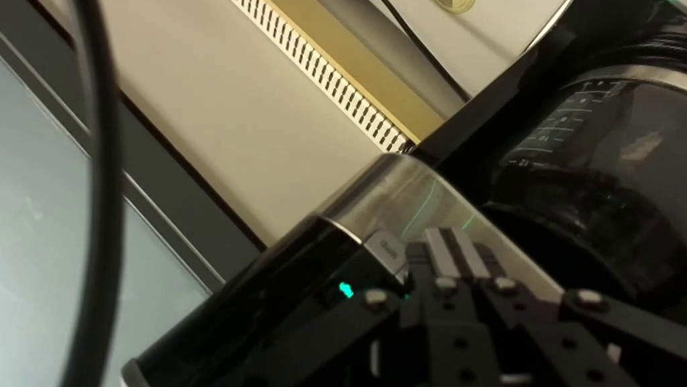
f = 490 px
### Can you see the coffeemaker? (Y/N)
Y

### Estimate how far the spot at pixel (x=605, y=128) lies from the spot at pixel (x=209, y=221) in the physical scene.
42.7 centimetres

